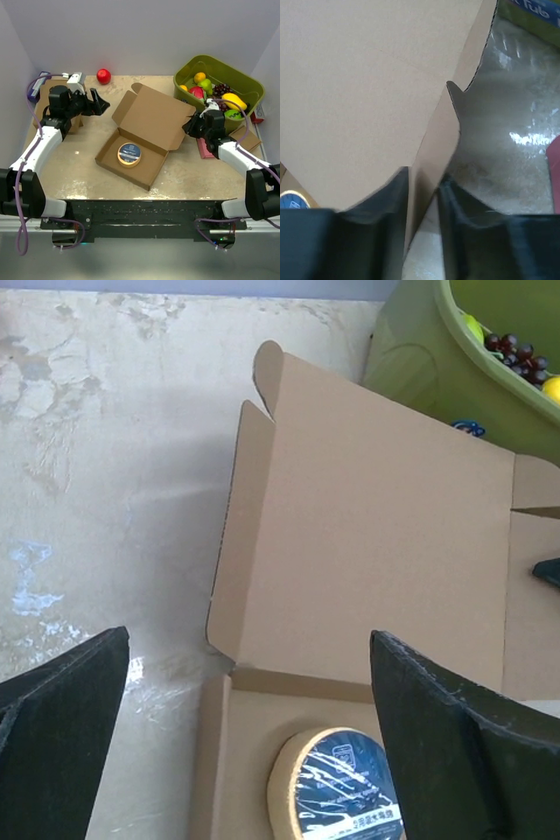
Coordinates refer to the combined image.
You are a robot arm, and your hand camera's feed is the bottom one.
Query: Can you estimate how far the box at (382, 514) is from the tape at (341, 787) in millimeters? Tell me briefly.
Result: About 212mm apart.
Query: How far does the tape at (341, 787) lie from the point of view of this shot in millimeters? Tell me briefly.
Result: I'd say 327mm.
Query: The surface at (447, 303) — depth in millimeters? Tell me briefly.
Result: Roughly 380mm from the viewpoint.
